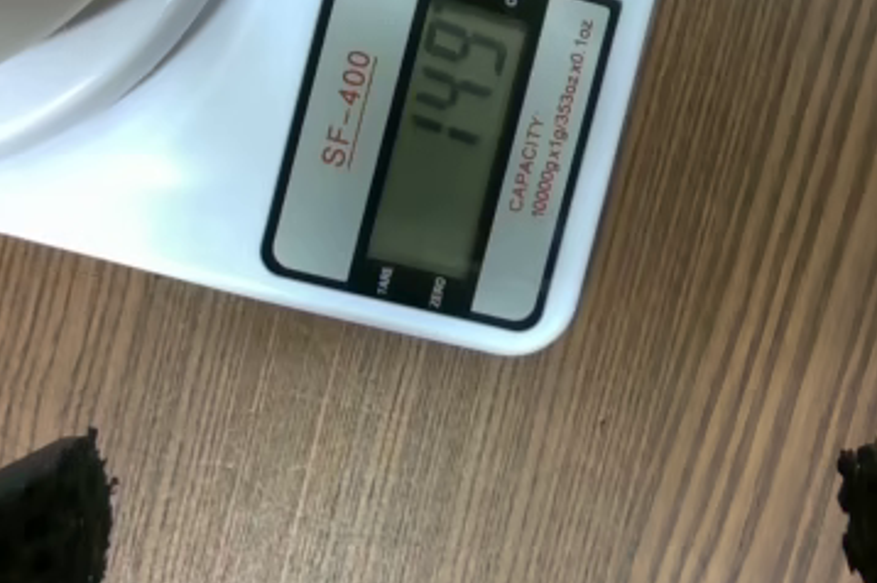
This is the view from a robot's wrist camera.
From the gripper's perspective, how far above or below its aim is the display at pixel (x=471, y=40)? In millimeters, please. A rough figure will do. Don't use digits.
Thirty-three millimetres up

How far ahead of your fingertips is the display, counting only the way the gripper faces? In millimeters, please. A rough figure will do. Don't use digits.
Eighty-one millimetres

